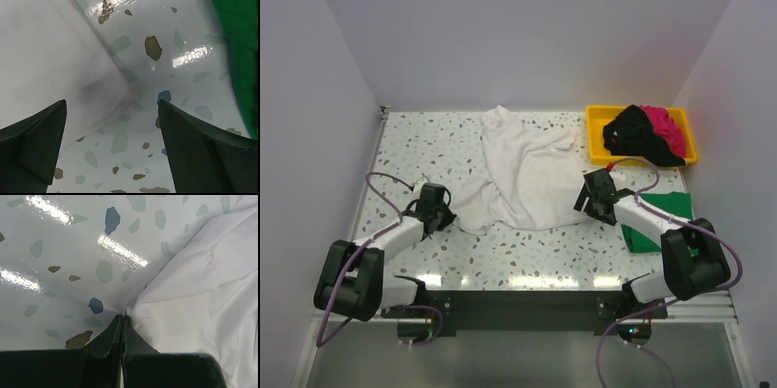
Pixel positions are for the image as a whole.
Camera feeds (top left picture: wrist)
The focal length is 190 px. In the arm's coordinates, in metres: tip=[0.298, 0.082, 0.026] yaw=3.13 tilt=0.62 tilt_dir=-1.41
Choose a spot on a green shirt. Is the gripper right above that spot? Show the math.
Green shirt: at (237, 28)
Where the gripper would land: (114, 97)
Offset right in the image ≈ 0.083 m
Offset up in the image ≈ 0.060 m
Image right, in the arm's axes = (cos(yaw), sin(yaw)) = (cos(3.13), sin(3.13)) = (-1.000, 0.012)
Image up, in the arm's axes = (-sin(yaw), cos(yaw)) = (-0.012, -1.000)
Move = offset right × image right + offset up × image up = 0.083 × (-1.000, 0.012) + 0.060 × (-0.012, -1.000) = (-0.084, -0.059) m
New position = tip + move = (0.298, 0.082) + (-0.084, -0.059) = (0.214, 0.023) m
Length of the move = √((-0.084)² + (-0.059)²) = 0.103 m
Lined up (within 0.02 m)? 0.103 ≥ 0.02, so no
